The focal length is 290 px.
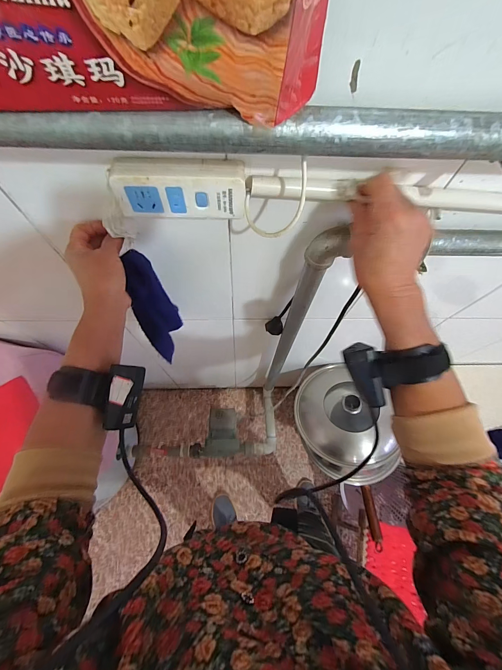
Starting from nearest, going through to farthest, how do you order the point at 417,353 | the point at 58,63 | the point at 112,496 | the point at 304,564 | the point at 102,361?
1. the point at 58,63
2. the point at 304,564
3. the point at 417,353
4. the point at 102,361
5. the point at 112,496

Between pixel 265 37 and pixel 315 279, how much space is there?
29.4cm

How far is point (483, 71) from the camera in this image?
345 mm

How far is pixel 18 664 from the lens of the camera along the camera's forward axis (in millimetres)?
159

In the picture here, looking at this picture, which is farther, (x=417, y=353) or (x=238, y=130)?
(x=417, y=353)

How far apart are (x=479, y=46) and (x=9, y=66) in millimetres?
471

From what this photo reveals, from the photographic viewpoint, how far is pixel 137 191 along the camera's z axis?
295 mm

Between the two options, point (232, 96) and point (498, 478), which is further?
point (498, 478)

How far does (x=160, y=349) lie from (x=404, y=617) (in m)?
0.444

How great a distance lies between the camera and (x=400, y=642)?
18.0 cm

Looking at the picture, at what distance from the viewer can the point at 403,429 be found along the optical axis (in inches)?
12.26

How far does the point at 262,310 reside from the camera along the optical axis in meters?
0.604

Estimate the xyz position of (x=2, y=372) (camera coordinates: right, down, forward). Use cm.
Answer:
(-55.7, 8.5, 64.5)

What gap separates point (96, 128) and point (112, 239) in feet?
0.504

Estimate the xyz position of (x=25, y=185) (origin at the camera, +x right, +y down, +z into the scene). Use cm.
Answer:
(-25.7, -17.0, 32.7)

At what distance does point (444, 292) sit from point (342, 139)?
47.39 inches

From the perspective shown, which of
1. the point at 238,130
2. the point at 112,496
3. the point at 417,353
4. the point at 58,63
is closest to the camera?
the point at 58,63

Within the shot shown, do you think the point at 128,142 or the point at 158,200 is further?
the point at 158,200

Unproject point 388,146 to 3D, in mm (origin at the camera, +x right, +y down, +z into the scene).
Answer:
(109, -149, 227)

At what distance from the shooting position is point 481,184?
0.335 metres

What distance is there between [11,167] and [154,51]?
247 millimetres

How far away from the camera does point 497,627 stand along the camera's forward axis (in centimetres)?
17.3

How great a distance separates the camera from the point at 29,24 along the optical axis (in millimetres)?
153
